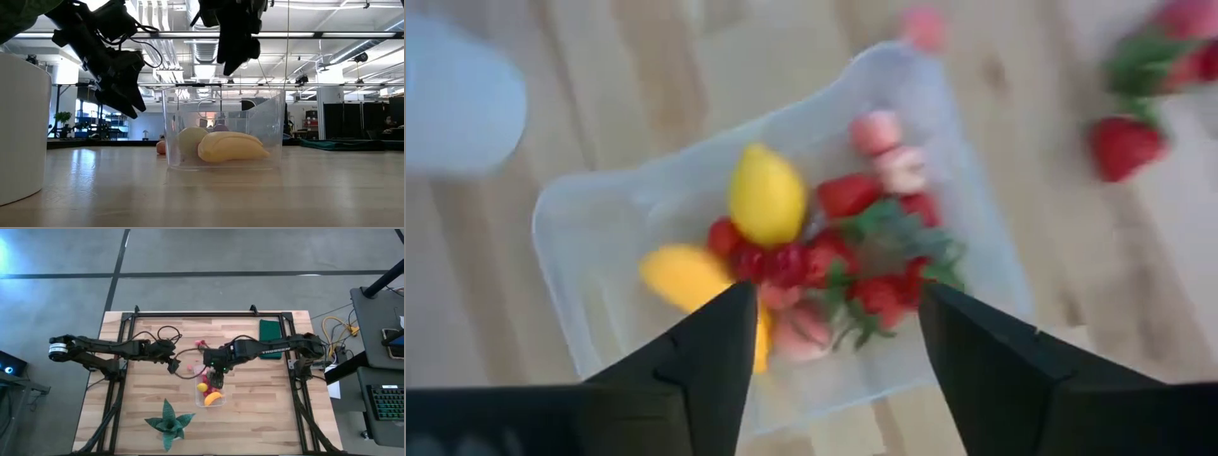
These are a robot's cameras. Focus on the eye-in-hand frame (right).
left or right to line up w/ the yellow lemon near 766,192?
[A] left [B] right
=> [A] left
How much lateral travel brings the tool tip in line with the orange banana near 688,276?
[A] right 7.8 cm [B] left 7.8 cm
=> [B] left 7.8 cm
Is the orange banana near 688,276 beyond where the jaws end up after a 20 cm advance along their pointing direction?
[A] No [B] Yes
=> [A] No
